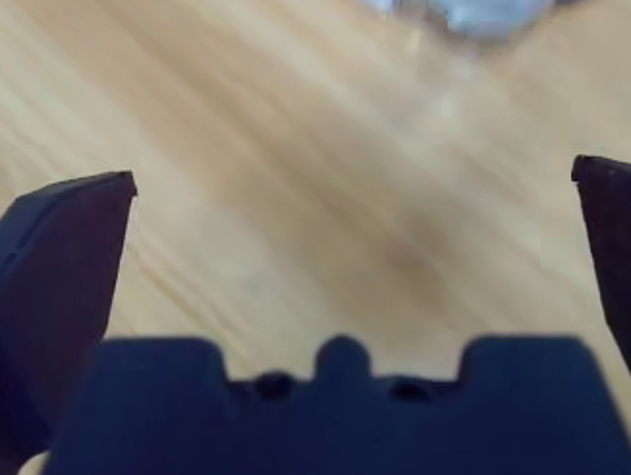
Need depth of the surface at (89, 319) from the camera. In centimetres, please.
10.1 cm
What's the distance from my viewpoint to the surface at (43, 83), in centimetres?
31.0 cm
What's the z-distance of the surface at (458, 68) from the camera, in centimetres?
29.5 cm
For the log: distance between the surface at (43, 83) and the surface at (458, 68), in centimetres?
22.2 cm
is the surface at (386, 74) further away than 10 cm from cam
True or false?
true
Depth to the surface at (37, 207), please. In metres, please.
0.092 m
